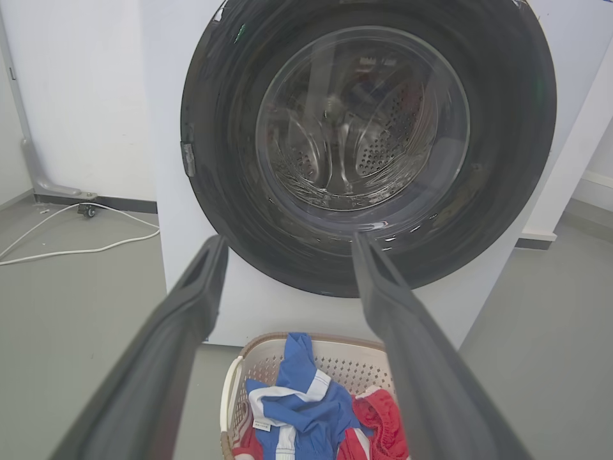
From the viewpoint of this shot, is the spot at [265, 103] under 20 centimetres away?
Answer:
No
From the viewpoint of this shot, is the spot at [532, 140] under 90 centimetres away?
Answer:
Yes
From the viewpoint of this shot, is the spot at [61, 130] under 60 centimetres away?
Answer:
No
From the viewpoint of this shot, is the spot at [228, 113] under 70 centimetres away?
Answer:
Yes
